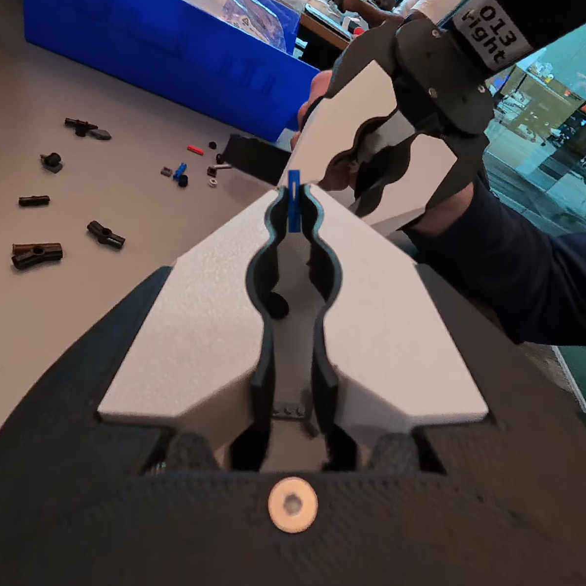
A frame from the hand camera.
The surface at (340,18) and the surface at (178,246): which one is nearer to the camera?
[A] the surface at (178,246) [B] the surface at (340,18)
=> A
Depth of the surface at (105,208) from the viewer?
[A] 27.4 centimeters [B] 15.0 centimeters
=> A
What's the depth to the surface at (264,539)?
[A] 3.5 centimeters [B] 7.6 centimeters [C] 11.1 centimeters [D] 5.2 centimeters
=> D
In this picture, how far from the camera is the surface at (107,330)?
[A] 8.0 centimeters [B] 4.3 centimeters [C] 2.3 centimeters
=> A
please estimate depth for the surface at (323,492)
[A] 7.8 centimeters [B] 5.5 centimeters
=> B
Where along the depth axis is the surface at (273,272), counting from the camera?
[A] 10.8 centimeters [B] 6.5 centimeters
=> A
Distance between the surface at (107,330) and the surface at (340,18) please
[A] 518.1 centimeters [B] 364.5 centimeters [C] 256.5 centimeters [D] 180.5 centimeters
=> D
